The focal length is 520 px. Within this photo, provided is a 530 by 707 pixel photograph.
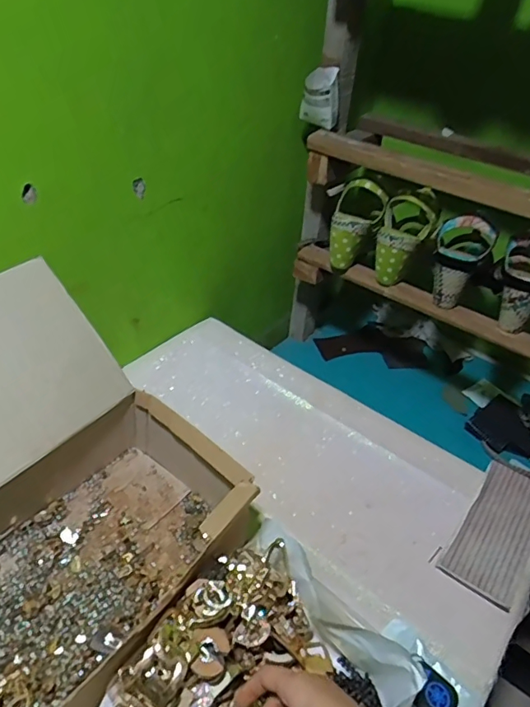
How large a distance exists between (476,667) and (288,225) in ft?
2.381

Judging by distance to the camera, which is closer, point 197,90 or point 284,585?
point 284,585

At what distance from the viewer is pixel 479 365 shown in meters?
1.061

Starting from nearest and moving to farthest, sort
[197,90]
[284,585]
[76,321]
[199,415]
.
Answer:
[284,585]
[76,321]
[197,90]
[199,415]

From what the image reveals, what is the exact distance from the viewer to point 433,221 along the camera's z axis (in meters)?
0.784

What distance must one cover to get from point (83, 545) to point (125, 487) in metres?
0.086

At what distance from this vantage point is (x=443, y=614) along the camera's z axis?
1.806ft

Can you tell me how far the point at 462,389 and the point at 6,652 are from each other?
85.5 centimetres

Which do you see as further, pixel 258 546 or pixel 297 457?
pixel 297 457

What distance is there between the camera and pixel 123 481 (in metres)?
0.640

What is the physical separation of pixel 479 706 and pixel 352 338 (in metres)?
0.724

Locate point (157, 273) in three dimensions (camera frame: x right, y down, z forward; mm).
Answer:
(-159, -119, 765)

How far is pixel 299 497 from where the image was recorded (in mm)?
647

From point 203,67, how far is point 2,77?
0.251m

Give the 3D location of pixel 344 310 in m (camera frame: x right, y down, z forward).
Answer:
(0.183, -0.099, 1.189)

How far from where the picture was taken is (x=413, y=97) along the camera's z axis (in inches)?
42.43

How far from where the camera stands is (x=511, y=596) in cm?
55.3

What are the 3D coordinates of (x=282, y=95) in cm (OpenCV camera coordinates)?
(2.7, -39.7, 79.8)

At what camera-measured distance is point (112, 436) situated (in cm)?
63.9

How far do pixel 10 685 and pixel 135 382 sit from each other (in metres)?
0.393

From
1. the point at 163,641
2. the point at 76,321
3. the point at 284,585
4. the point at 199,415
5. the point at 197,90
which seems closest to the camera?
the point at 163,641

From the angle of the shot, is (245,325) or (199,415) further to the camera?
(245,325)

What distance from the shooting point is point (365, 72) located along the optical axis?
3.376 ft
